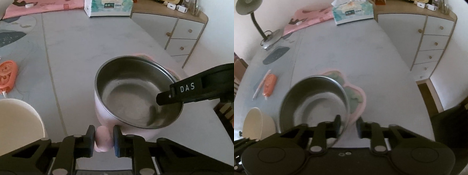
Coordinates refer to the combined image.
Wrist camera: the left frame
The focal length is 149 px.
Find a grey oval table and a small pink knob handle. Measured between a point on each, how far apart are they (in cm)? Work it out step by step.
Grey oval table: at (85, 40), depth ≈ 37.7 cm
Small pink knob handle: at (103, 141), depth ≈ 13.1 cm
Offset across the image ≈ 19.1 cm
Depth offset = 37.7 - 13.1 = 24.6 cm
Straight-line distance = √(offset across the image² + depth offset²) = √(19.1² + 24.6²) = 31.1 cm
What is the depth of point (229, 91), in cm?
10.2
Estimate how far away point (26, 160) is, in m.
0.063
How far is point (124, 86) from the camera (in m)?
0.232
